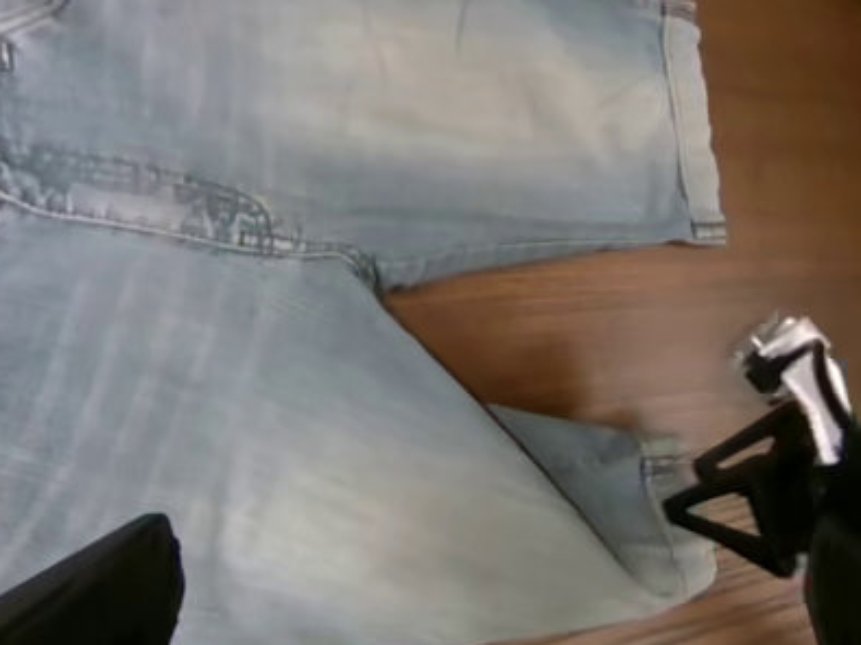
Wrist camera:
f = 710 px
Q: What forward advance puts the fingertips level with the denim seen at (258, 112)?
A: 35.6 cm.
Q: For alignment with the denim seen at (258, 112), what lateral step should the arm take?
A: Left: 14.4 cm.
